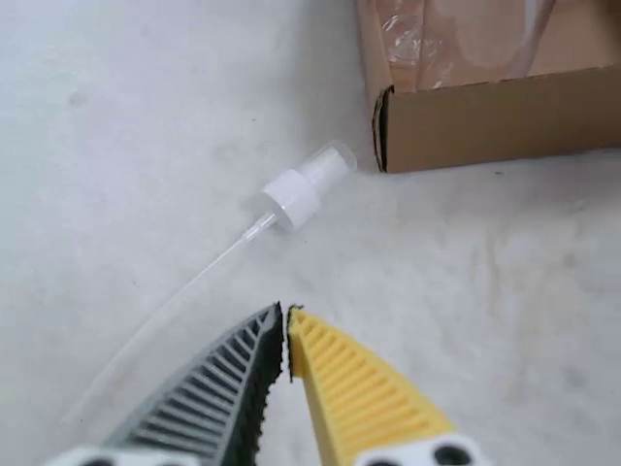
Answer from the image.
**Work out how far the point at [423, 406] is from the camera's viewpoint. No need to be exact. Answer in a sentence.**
As far as I can tell, the point at [423, 406] is 4 in from the camera.

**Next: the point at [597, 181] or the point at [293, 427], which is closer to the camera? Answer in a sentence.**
Weighing the point at [597, 181] against the point at [293, 427] for camera distance, the nearer is the point at [293, 427].

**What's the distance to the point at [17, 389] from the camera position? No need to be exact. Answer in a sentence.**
The camera is separated from the point at [17, 389] by 7 in.

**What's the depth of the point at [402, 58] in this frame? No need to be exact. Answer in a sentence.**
The range from the camera to the point at [402, 58] is 9 in.

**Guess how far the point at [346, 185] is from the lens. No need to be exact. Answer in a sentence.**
The z-distance from the camera to the point at [346, 185] is 8 in.

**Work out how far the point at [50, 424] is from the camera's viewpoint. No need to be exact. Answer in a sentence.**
The distance from the camera to the point at [50, 424] is 7 in.

